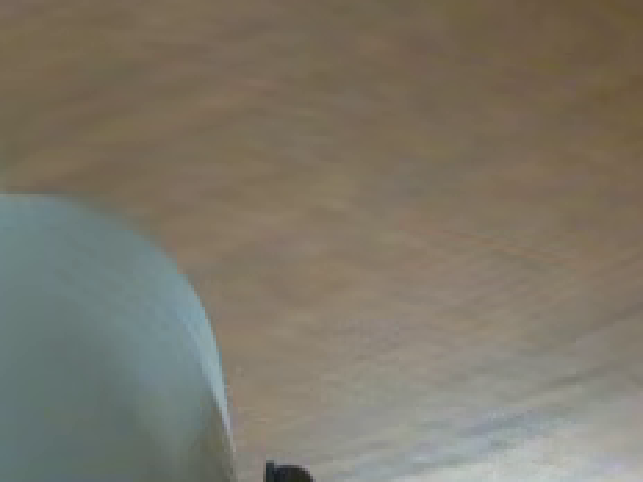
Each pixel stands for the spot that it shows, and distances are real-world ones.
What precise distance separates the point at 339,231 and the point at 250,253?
2.9 cm

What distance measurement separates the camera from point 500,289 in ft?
0.96

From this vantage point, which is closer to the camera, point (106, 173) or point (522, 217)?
point (106, 173)

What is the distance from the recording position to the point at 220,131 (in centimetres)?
27.8

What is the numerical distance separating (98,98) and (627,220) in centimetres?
17.4

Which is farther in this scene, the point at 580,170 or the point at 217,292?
the point at 580,170

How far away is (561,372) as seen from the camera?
11.70 inches

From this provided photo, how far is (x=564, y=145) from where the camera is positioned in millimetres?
300

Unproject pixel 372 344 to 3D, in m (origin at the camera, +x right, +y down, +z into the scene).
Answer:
(0.015, 0.032, 0.285)

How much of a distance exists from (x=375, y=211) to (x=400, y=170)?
1.6 centimetres

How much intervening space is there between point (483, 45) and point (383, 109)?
1.56 inches

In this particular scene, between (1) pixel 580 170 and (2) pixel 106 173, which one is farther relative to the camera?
(1) pixel 580 170

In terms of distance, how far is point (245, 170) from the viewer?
279 mm

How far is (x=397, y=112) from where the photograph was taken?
0.29 metres

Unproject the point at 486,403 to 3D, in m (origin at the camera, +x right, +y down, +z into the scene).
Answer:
(0.050, 0.050, 0.292)

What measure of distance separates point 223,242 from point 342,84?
0.06 metres

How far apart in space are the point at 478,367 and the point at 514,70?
96mm

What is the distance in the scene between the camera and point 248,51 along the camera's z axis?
11.04 inches

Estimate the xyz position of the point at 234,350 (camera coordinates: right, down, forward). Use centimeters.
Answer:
(-2.7, 3.3, 27.6)

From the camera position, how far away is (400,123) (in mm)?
289

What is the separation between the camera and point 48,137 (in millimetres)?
267
